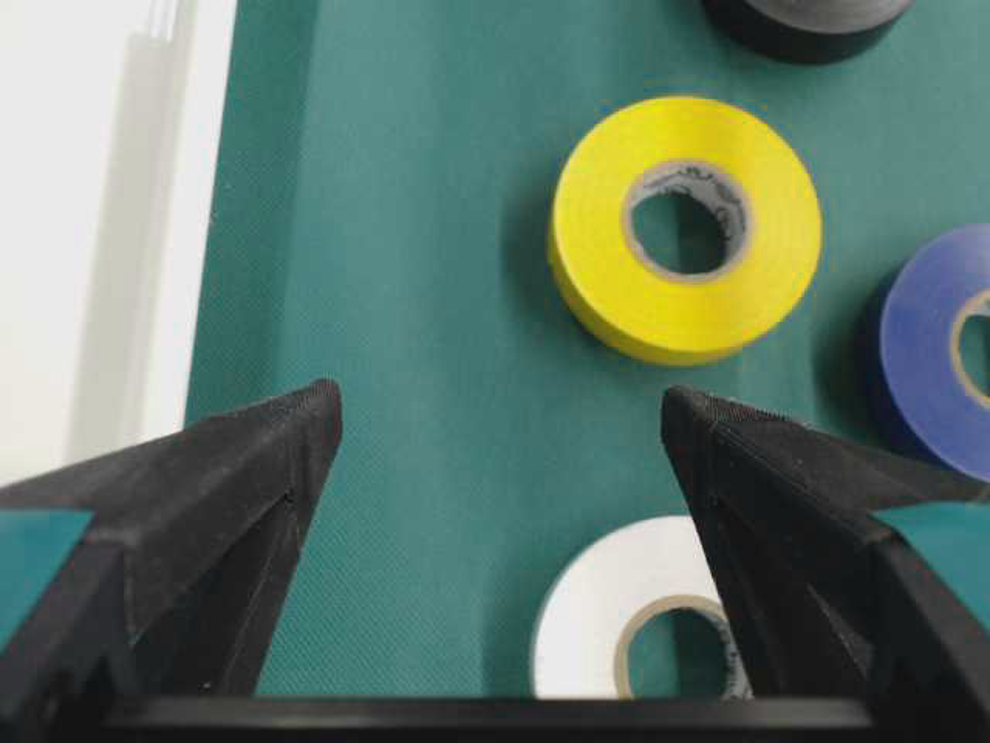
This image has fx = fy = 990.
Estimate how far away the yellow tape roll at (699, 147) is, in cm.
28.2
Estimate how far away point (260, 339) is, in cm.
27.5
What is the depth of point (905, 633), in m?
0.083
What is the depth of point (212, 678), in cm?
11.7
